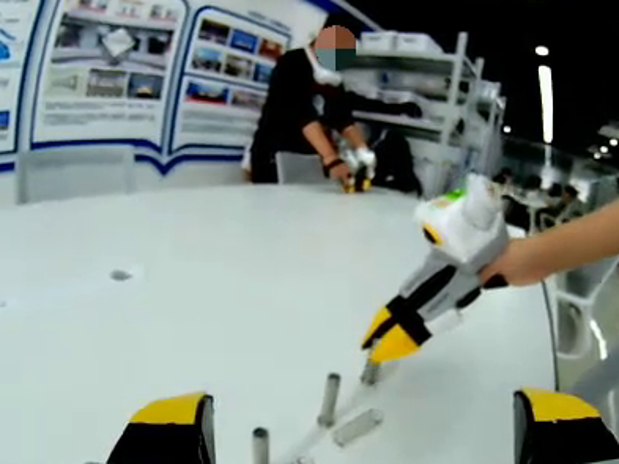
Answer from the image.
Of the point at (457, 332) and the point at (328, 239), the more distant from the viewpoint is the point at (328, 239).
Of the two, the point at (276, 27) and the point at (123, 189), the farther is the point at (276, 27).
Out of the point at (452, 90) and the point at (503, 321), the one further from the camera is the point at (452, 90).
In this image, the depth of the point at (120, 373) is roughly 11 in.
The direct distance between the point at (120, 373) and the point at (457, 332) works out to 18 in.
